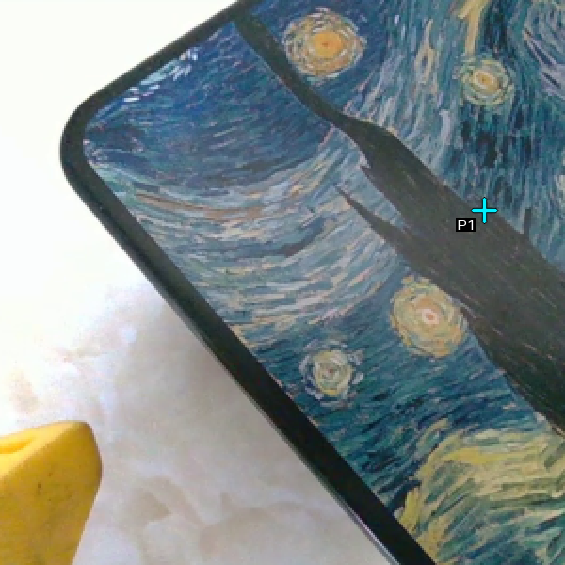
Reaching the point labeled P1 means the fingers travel 25 millimeters to the right, 36 millimeters up and 30 millimeters forward.
